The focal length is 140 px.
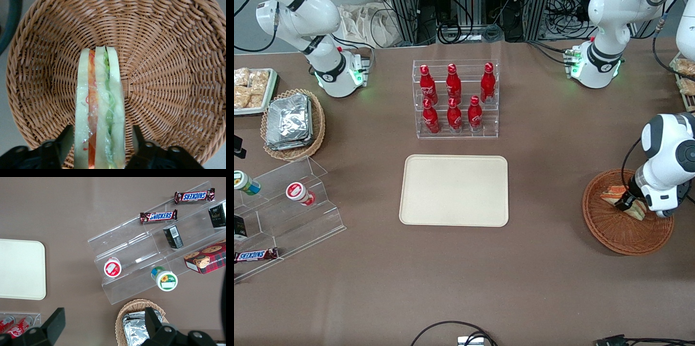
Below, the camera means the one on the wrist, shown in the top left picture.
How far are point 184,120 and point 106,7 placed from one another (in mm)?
202

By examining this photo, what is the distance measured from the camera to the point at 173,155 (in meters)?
0.097

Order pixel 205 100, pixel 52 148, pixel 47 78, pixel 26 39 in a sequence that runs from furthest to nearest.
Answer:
pixel 47 78 > pixel 205 100 > pixel 26 39 > pixel 52 148

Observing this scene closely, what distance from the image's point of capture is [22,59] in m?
0.176

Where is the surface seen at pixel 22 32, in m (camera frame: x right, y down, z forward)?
(-0.112, -0.066, 0.166)

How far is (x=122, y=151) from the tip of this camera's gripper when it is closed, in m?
0.046

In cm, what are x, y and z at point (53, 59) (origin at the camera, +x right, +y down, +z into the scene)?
(-9.3, -4.1, 21.0)

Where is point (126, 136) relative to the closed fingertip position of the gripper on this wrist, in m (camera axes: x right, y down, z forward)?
(0.033, 0.029, 0.060)

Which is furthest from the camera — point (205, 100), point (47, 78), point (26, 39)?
point (47, 78)

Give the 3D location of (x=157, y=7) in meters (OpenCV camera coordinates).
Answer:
(0.056, -0.101, 0.176)

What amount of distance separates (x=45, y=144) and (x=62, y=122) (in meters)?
0.120

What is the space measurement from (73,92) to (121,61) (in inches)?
3.50

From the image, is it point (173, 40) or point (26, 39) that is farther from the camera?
point (173, 40)

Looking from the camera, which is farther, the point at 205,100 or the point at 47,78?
the point at 47,78

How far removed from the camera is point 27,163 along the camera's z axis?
99mm

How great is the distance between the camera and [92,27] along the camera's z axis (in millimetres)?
198

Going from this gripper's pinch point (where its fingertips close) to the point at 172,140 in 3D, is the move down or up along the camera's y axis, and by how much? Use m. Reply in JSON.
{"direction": "down", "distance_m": 0.032}

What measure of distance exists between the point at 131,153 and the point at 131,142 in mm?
18

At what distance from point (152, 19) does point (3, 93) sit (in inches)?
10.62

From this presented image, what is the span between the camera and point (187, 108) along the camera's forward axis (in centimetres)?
21.4

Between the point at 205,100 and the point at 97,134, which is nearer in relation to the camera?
the point at 97,134

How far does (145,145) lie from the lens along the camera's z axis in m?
0.110

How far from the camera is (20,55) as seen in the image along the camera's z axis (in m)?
0.175

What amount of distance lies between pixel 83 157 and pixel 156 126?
0.455 ft

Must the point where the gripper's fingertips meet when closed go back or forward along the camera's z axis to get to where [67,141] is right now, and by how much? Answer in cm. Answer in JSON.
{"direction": "back", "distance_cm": 3.0}

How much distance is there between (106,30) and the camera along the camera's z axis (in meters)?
0.197

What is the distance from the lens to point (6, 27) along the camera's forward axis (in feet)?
0.708
